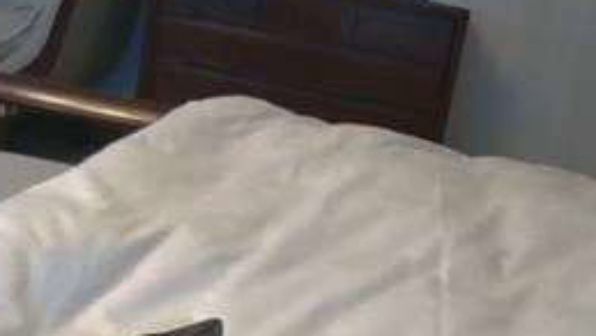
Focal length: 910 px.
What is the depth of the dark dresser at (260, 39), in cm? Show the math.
Actual size ≈ 113.6 cm
Edge pixels: (148, 25), (456, 66)
Apparent size = √((456 − 148)² + (66 − 25)²) = 311 px
Distance from the camera = focal length × actual size / apparent size = 910 × 113.6 / 311 = 332.4 cm
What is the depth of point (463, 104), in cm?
381.4
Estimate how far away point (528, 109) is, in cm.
380.8
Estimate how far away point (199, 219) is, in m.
1.009
